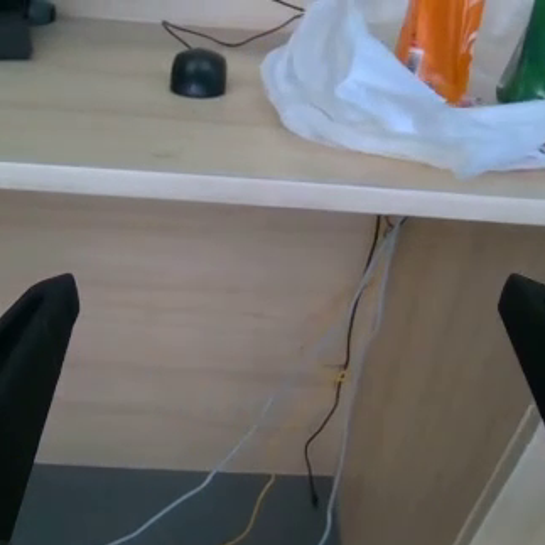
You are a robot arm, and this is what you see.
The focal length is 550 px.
Q1. The orange bottle @ <434, 49> to the bag @ <348, 98>, how far? Roughly is fine.
A1. approximately 17 cm

Q2. Is the mouse's width under 8 cm? True or false?
A2. true

Q3. What distance is the mouse from the camera at? Roughly is fine.
A3. approximately 49 cm

Q4. For the orange bottle and the bag @ <348, 98>, whose distance to the camera is larger?
A4. the orange bottle

